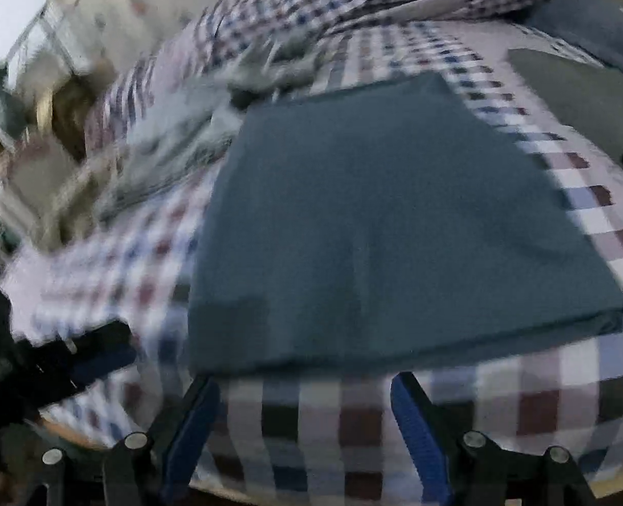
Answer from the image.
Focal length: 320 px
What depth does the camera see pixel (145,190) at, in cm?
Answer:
Pixel (145,190) sits about 38.2 cm away.
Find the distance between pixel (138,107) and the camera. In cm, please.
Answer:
91.2 cm, roughly.
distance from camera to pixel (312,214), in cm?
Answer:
Estimated at 22.8 cm.
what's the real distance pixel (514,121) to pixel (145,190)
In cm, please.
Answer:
Roughly 46.5 cm in a straight line.
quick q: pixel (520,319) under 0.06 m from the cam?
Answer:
No
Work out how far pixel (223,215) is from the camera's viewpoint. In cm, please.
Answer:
Depth: 25.8 cm.
